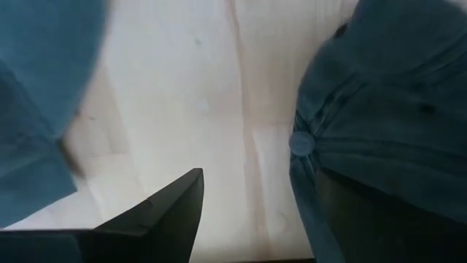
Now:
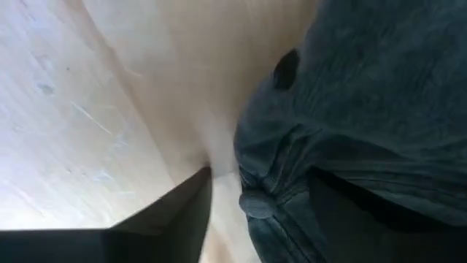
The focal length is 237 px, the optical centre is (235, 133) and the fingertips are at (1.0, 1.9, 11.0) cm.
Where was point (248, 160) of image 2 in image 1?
[305, 101]
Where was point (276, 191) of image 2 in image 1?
[317, 135]
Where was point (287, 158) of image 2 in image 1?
[330, 111]
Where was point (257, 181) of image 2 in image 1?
[305, 124]
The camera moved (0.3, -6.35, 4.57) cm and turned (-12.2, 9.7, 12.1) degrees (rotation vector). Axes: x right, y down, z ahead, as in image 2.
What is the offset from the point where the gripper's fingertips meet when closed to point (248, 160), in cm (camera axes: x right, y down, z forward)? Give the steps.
In image 1: (305, 101)
Lens distortion: small
With the camera's turn undone = (305, 101) rotated by (12.2, -9.7, -12.1) degrees = (252, 39)
Shift in y = 39 - 160 = -121 px
Pixels from centre = 39 - 133 = -94 px
Depth = (focal length * move down - pixels from centre * move ahead) / shift = (237 * (-6.35) - (-94) * 4.57) / (-121) = (-1504.95 - (-429.58)) / (-121) = -1075.37 / (-121) = 8.9 cm
Right of the camera = (x - centre x) * depth / focal length = (248 - 235) * 8.9 / 237 = 0.5 cm
Down from the camera = (y - centre y) * depth / focal length = (160 - 133) * 8.9 / 237 = 1.0 cm
Offset = (right, down, depth) - fingertips = (0.5, 1.0, 8.9) - (1.0, 1.9, 11.0) = (-0.5, -0.9, -2.1) cm
Between the fingers? maybe
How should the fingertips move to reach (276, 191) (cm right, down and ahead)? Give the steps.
In image 1: (317, 135)
Lens distortion: small
With the camera's turn undone = (317, 135) rotated by (12.2, -9.7, -12.1) degrees = (269, 72)
Shift in y = 72 - 191 = -119 px
Pixels from centre = 72 - 133 = -61 px
Depth = (focal length * move down - pixels from centre * move ahead) / shift = (237 * (-6.35) - (-61) * 4.57) / (-119) = (-1504.95 - (-278.77)) / (-119) = -1226.18 / (-119) = 10.3 cm
Right of the camera = (x - centre x) * depth / focal length = (276 - 235) * 10.3 / 237 = 1.8 cm
Down from the camera = (y - centre y) * depth / focal length = (191 - 133) * 10.3 / 237 = 2.5 cm
Offset = (right, down, depth) - fingertips = (1.8, 2.5, 10.3) - (1.0, 1.9, 11.0) = (0.8, 0.6, -0.7) cm
Between the fingers? yes
